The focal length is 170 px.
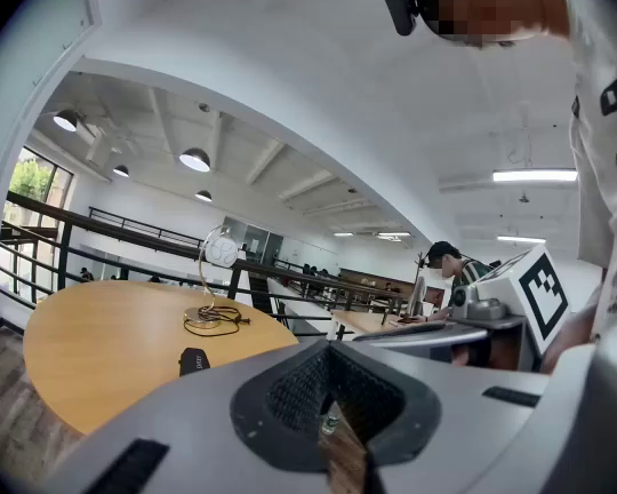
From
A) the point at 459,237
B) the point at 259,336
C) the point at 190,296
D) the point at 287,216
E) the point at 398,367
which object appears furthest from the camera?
the point at 287,216

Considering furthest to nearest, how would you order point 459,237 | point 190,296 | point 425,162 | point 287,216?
1. point 287,216
2. point 459,237
3. point 425,162
4. point 190,296

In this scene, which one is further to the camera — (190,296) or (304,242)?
(304,242)

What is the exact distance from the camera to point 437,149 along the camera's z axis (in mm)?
2245

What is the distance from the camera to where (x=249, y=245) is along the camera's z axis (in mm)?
6620

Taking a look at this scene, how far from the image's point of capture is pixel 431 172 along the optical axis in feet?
9.196

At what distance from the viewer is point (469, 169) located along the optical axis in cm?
229.6

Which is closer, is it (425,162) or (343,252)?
(425,162)

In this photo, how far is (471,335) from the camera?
0.258 feet

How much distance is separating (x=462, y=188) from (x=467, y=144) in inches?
50.04

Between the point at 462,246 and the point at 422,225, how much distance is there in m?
3.391

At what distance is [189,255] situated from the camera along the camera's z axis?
1110 mm

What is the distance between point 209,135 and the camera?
12.018ft

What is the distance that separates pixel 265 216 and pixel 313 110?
543.0 cm

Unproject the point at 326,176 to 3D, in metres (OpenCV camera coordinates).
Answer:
(0.471, -1.950, 4.580)

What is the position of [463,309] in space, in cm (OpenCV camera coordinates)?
(14.8, 5.9, 12.2)

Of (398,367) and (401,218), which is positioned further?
(401,218)

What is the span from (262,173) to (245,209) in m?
1.717

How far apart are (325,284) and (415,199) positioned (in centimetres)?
234.2

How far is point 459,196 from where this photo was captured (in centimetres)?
304.4

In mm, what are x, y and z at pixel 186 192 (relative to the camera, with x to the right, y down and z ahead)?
(-4319, -1952, 5386)

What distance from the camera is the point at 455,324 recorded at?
0.388 ft

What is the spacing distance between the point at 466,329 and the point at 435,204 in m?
4.380
